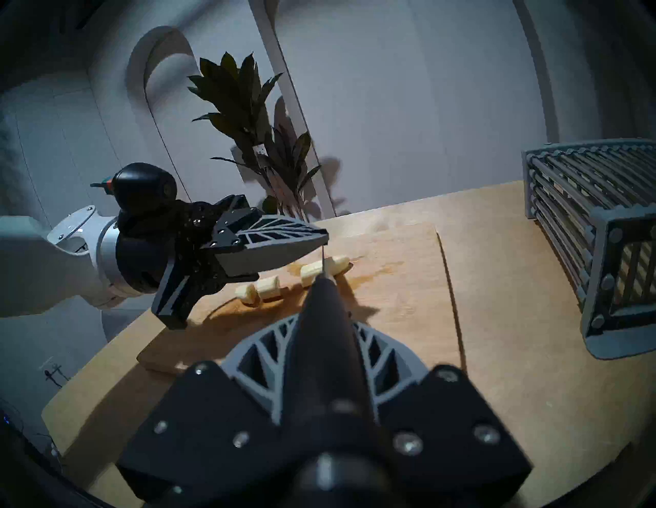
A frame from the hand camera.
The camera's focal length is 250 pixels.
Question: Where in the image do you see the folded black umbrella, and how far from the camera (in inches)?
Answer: I can't answer that: there isn't a folded black umbrella in the photo.

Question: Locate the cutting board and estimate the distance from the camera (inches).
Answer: (398, 284), 9.6 inches

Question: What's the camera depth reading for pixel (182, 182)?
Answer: Approximately 83.3 inches

